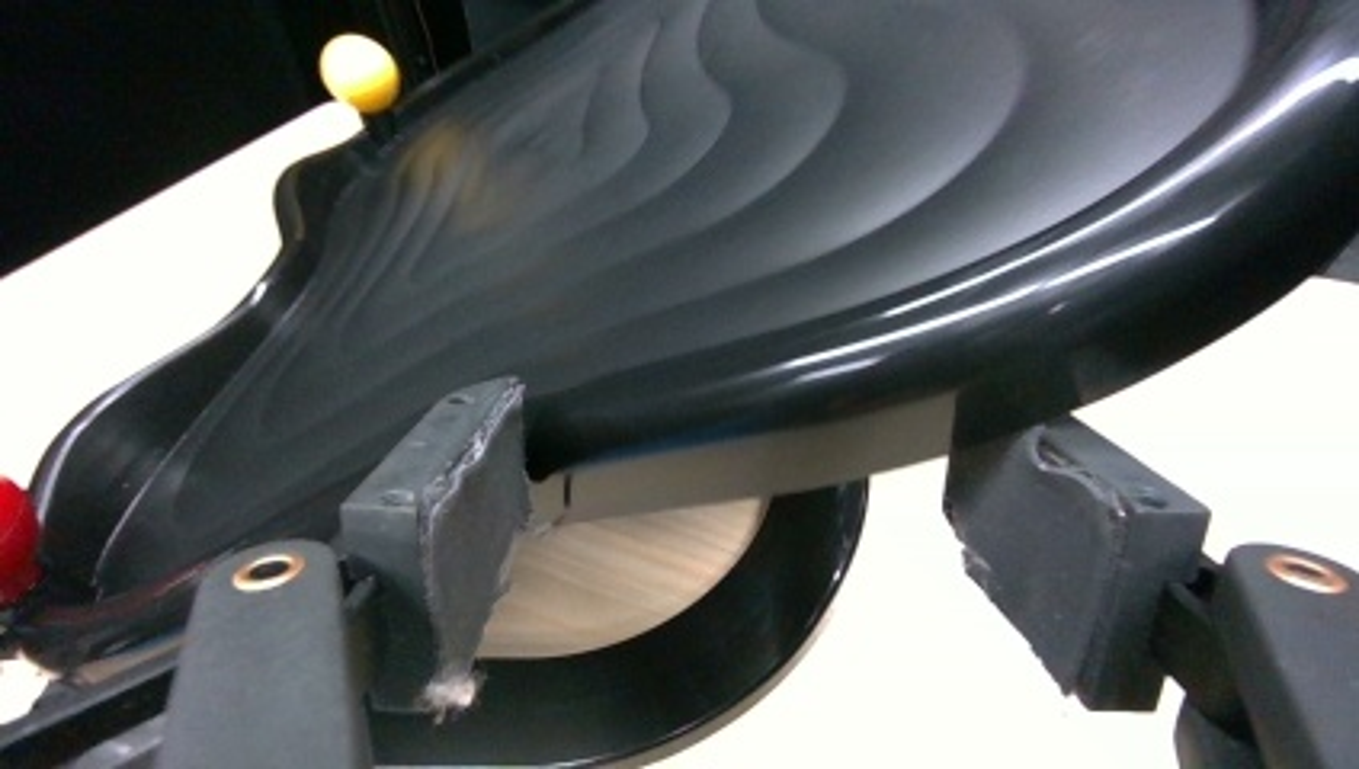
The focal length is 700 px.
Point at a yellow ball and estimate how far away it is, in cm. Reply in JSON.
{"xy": [360, 75], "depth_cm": 28.9}
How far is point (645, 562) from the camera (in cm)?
28.5
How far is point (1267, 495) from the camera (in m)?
0.291
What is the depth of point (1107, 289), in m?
0.076
